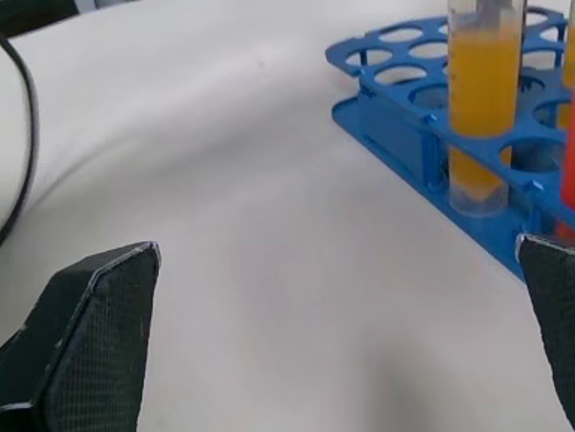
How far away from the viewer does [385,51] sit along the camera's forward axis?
0.381 metres

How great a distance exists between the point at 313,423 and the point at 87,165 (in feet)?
0.832

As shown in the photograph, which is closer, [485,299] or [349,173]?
[485,299]

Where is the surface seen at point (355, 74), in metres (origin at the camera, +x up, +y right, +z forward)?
(0.078, 0.038, 0.333)

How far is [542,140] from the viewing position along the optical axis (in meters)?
0.249

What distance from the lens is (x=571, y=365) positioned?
8.5cm

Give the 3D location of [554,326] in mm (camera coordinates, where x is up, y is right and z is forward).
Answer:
(-17, 42, 91)

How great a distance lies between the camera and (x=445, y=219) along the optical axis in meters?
0.284

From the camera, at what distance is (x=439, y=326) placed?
229 mm

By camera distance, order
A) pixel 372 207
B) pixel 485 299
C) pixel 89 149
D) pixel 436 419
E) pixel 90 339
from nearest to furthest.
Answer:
1. pixel 90 339
2. pixel 436 419
3. pixel 485 299
4. pixel 372 207
5. pixel 89 149

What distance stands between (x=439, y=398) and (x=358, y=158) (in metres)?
0.171

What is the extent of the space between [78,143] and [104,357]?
365 mm

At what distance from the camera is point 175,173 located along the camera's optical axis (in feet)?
1.181

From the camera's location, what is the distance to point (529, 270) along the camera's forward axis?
10.3 centimetres

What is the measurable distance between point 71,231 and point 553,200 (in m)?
0.241

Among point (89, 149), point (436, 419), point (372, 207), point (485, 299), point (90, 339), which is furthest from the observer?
point (89, 149)

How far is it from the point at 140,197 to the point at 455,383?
0.212 m

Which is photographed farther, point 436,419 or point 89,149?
point 89,149

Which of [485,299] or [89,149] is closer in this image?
[485,299]

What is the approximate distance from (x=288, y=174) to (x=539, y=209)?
150 millimetres

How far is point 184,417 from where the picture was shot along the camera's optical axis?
21.0 cm

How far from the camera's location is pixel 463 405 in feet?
0.646

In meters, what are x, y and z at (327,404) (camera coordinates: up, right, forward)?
(-0.066, 0.014, 0.206)
